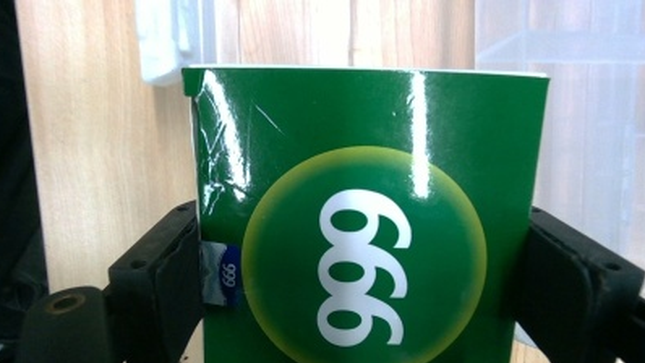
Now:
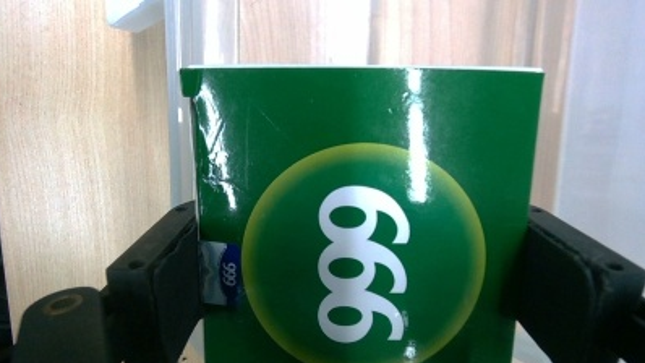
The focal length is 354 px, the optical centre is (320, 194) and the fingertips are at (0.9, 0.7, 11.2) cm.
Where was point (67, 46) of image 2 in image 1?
[100, 93]
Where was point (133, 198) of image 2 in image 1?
[156, 216]
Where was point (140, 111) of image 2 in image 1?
[160, 143]
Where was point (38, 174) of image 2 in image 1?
[77, 198]
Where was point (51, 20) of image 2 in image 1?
[87, 73]
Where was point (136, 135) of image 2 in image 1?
[158, 163]
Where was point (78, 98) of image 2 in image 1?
[109, 134]
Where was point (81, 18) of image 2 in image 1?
[112, 71]
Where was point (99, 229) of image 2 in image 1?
[128, 243]
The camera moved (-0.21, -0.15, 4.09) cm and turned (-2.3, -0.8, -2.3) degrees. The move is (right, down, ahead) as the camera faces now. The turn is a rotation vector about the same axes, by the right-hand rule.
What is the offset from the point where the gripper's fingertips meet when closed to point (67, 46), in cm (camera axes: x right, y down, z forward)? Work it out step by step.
In image 1: (100, 93)
Lens distortion: small
With the camera's turn undone = (100, 93) rotated by (2.3, 0.8, 2.3) degrees = (109, 70)
Disparity in x = 109 - 67 = 42 px
Pixels from centre = 109 - 320 = -211 px
Depth = (focal length * move right - pixels from centre * move ahead) / disparity = (354 * (-0.21) - (-211) * 4.09) / 42 = (-74.34 - (-862.99)) / 42 = 788.65 / 42 = 18.8 cm
Right of the camera ~ -13.6 cm
Down from the camera ~ -8.0 cm
From the fingertips = (right, down, depth) - fingertips = (-13.6, -8.0, 18.8) - (0.9, 0.7, 11.2) = (-14.5, -8.7, 7.6) cm
Would closing now pinch that exact spot? no
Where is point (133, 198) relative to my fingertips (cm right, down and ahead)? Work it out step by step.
In image 1: (156, 216)
Lens distortion: small
With the camera's turn undone = (156, 216) rotated by (2.3, 0.8, 2.3) degrees = (162, 195)
Disparity in x = 162 - 133 = 29 px
Pixels from centre = 162 - 320 = -158 px
Depth = (focal length * move right - pixels from centre * move ahead) / disparity = (354 * (-0.21) - (-158) * 4.09) / 29 = (-74.34 - (-646.22)) / 29 = 571.88 / 29 = 19.7 cm
Right of the camera = (x - centre x) * depth / focal length = (133 - 320) * 19.7 / 354 = -10.4 cm
Down from the camera = (y - centre y) * depth / focal length = (198 - 194) * 19.7 / 354 = 0.2 cm
From the fingertips = (right, down, depth) - fingertips = (-10.4, 0.2, 19.7) - (0.9, 0.7, 11.2) = (-11.3, -0.5, 8.5) cm
Would closing now pinch that exact spot? no
